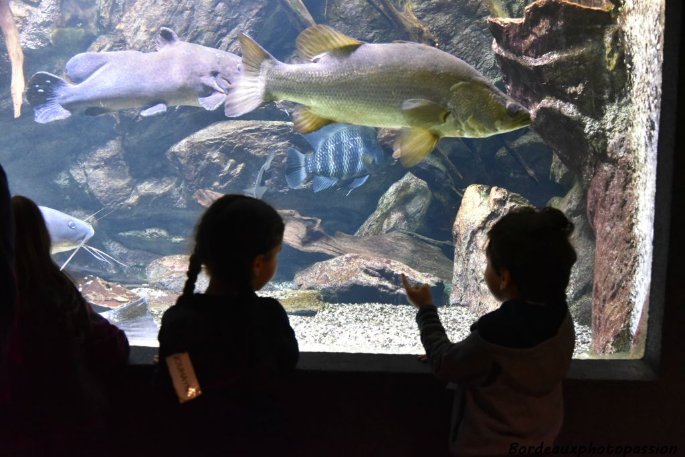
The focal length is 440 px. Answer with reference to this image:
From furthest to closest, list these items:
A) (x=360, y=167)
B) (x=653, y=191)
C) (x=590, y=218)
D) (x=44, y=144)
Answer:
(x=44, y=144) > (x=360, y=167) > (x=590, y=218) > (x=653, y=191)

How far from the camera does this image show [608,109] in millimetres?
2990

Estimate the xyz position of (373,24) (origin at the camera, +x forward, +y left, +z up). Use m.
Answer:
(7.08, -0.50, 3.30)

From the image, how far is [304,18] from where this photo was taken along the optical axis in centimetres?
693

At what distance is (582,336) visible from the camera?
3.21 metres

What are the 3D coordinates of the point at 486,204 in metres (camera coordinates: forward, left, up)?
(4.26, -1.40, 0.24)

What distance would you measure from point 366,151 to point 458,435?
449 cm

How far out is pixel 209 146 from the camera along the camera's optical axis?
7531mm

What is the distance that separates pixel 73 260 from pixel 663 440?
995 cm

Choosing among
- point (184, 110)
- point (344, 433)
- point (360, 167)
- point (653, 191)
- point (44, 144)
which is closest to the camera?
point (344, 433)

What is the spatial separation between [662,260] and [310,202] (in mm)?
7093

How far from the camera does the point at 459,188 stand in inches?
243

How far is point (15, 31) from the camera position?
238 inches

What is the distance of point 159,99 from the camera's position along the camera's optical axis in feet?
17.3

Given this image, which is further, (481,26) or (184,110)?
(184,110)

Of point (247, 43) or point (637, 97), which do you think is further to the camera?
point (637, 97)

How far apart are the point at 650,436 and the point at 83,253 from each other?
9977 mm

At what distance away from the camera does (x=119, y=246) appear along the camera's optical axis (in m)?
9.75

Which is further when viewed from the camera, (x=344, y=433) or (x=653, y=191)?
(x=653, y=191)

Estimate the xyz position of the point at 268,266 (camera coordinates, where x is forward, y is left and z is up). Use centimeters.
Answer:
(121, 20, -11)

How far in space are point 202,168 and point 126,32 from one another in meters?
3.17

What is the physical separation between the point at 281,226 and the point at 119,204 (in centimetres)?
908

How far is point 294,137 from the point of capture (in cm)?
742
